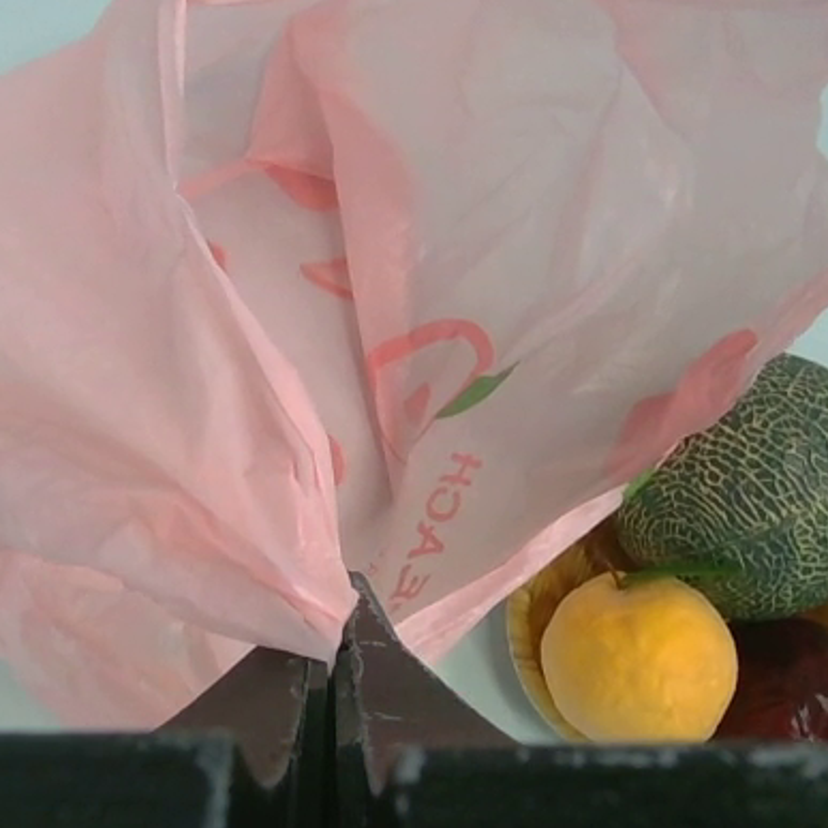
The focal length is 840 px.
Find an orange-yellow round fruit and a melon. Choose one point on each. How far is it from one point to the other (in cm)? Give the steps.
Orange-yellow round fruit: pixel (640, 657), depth: about 31.2 cm
Melon: pixel (777, 501), depth: about 31.9 cm
Offset in the image plane: about 8.1 cm
Depth offset = 31.9 - 31.2 = 0.7 cm
Distance = sqrt(offset in the image plane^2 + depth offset^2) = sqrt(8.1^2 + 0.7^2) = 8.1 cm
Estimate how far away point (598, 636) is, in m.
0.322
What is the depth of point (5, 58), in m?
0.421
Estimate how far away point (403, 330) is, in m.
0.416
